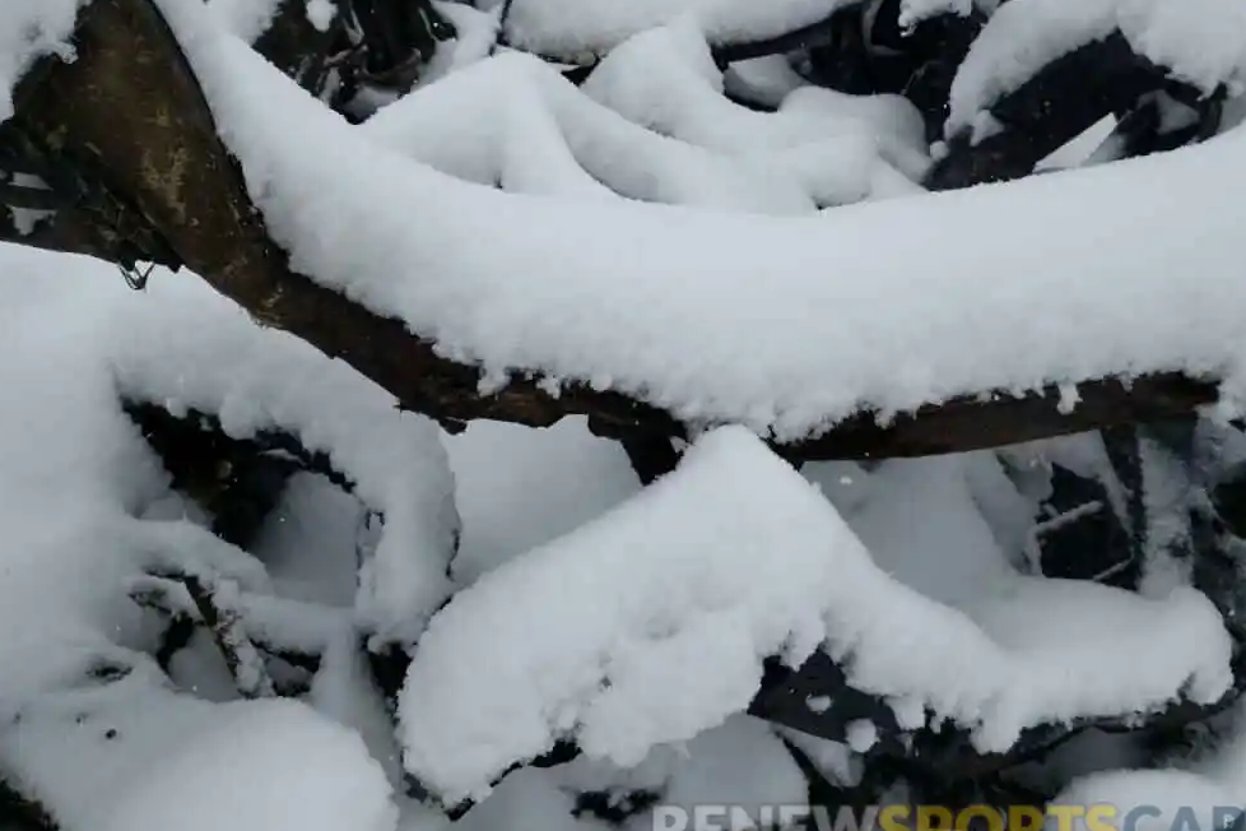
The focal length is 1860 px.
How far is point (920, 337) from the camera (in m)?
1.630
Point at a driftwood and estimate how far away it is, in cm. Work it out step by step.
Pixel: (217, 236)
Endpoints: (3, 138), (1205, 403)
Span in the image = √((1205 − 3)² + (403 − 138)²) = 1231 px
Physical span ≈ 94.6 cm
Distance from the camera = focal length × physical span ÷ span in the image = 1860 × 94.6 ÷ 1231 = 142.9 cm
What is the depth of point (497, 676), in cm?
151.0
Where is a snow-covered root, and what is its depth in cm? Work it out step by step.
Pixel: (744, 612)
Endpoints: (424, 637), (1221, 625)
Span in the image = √((1221 − 424)² + (637 − 625)²) = 797 px
Physical span ≈ 65.5 cm
Distance from the camera = focal length × physical span ÷ span in the image = 1860 × 65.5 ÷ 797 = 152.9 cm
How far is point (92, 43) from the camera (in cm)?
130.5
